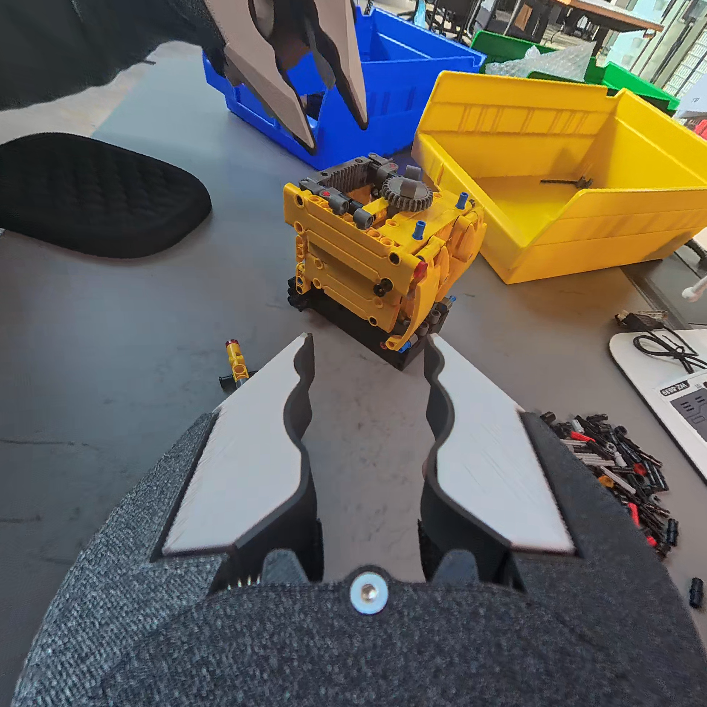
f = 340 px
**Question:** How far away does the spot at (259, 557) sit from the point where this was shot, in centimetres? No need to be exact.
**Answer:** about 6cm

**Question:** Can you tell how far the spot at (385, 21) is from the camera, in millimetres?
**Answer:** about 541mm

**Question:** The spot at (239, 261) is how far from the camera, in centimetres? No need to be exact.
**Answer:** about 30cm

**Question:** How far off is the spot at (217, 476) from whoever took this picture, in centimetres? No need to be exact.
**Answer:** about 7cm

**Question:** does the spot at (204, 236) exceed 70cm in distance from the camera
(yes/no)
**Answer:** no

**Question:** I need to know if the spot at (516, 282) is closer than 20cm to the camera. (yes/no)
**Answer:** no

